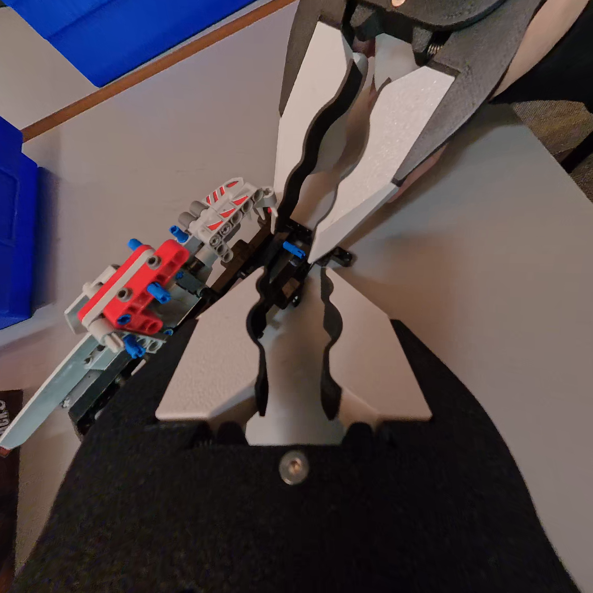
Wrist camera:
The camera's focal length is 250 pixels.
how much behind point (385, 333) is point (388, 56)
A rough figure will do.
3 centimeters

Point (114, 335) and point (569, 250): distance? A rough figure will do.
24 centimeters

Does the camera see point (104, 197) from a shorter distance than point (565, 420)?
No

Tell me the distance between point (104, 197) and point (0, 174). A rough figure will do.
8 centimeters

